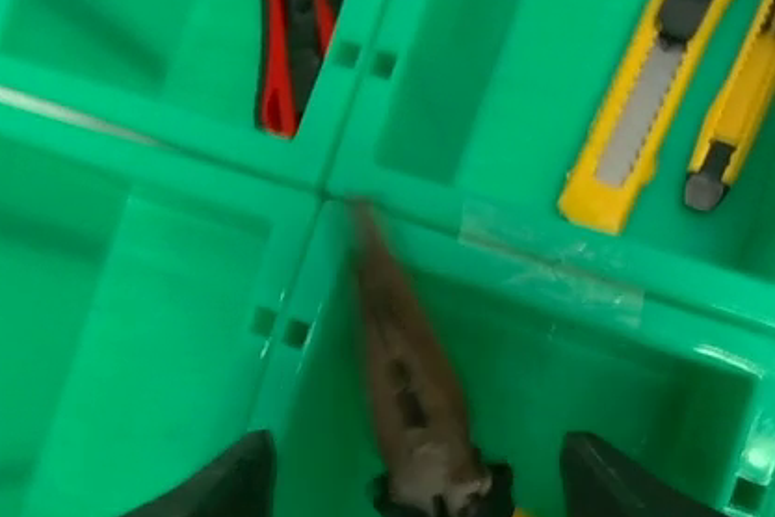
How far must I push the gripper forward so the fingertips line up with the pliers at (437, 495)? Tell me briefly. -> Approximately 0.015 m.
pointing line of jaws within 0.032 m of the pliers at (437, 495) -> No.
